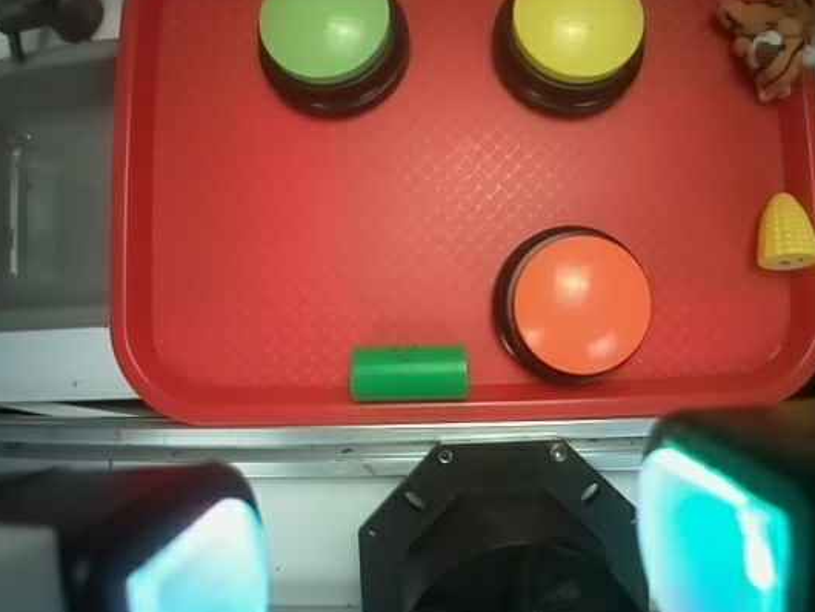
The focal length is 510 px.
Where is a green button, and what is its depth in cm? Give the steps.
Location: (323, 26)
Opposite edges: (260, 21), (389, 21)
Size in pixels = 389 - 260 = 129 px
Real size ~ 7.0 cm
Depth = focal length * real size / size in pixels = 510 * 7.0 / 129 = 27.7 cm
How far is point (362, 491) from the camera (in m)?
0.283
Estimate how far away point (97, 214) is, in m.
0.294
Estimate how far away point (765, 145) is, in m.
0.297
